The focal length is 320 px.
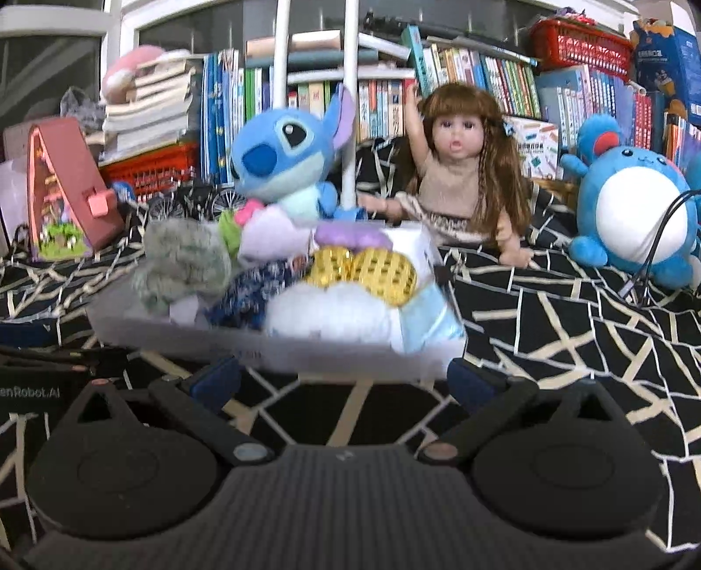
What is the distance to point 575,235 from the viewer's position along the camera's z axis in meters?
0.41

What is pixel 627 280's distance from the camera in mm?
294

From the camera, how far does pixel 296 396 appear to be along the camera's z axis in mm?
192

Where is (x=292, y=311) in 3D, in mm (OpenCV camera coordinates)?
(-35, 21, 207)

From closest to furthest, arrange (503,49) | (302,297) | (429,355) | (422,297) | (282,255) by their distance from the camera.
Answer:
(429,355), (302,297), (422,297), (282,255), (503,49)

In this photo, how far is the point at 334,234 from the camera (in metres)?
0.31

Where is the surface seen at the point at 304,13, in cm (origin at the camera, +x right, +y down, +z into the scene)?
(-10.2, -65.1, 60.1)

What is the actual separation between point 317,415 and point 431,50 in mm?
561

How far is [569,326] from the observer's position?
24.5 centimetres

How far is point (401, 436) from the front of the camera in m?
0.16

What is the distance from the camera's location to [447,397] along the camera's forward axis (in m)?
0.19

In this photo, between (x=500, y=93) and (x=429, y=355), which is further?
(x=500, y=93)

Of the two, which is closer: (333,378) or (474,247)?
(333,378)

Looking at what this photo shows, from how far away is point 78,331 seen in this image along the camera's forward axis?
0.23 meters

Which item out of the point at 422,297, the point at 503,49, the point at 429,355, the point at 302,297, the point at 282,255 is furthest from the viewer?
the point at 503,49

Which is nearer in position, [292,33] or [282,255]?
[282,255]

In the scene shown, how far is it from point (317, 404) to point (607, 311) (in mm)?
301

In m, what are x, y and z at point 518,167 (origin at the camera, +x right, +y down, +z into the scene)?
(0.214, -0.139, 0.350)

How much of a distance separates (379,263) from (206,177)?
37.3 cm

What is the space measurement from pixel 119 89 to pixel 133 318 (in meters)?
0.51

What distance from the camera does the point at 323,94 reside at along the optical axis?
46.5cm

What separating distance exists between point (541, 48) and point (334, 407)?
27.82 inches

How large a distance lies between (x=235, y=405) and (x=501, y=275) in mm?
297
